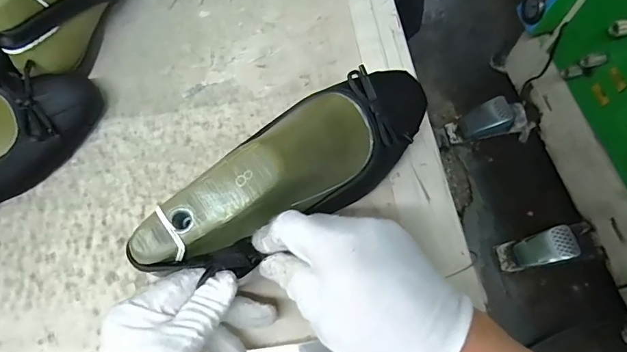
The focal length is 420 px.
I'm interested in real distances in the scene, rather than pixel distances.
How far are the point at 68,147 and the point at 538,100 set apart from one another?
4.096 feet

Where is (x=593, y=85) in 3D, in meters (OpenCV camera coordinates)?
(0.646, -0.208, 0.965)

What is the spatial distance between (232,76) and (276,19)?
0.264ft

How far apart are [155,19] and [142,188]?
0.635 feet

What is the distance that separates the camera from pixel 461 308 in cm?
21.7

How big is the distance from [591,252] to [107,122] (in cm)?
113.0

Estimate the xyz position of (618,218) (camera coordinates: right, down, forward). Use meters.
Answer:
(0.730, 0.101, 1.007)

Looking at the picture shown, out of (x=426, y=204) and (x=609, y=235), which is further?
(x=609, y=235)

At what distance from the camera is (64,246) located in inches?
13.17

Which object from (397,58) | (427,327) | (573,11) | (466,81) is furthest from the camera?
(466,81)

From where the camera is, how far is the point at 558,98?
1.131m

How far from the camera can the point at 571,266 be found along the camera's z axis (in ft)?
3.549

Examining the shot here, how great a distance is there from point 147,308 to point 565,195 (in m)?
1.214

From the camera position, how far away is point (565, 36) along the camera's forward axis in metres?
1.043

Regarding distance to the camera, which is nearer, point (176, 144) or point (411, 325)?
point (411, 325)

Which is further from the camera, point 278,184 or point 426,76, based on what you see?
point 426,76

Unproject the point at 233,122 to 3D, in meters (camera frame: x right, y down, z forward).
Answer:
(-0.074, -0.049, 0.382)

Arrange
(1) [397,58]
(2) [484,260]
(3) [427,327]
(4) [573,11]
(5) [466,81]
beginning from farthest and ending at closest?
(5) [466,81] → (2) [484,260] → (4) [573,11] → (1) [397,58] → (3) [427,327]

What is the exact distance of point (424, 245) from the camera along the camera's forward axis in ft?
1.097

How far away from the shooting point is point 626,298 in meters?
1.022

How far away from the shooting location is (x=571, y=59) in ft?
3.499

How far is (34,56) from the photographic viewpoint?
0.355 m

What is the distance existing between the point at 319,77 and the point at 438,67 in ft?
3.757
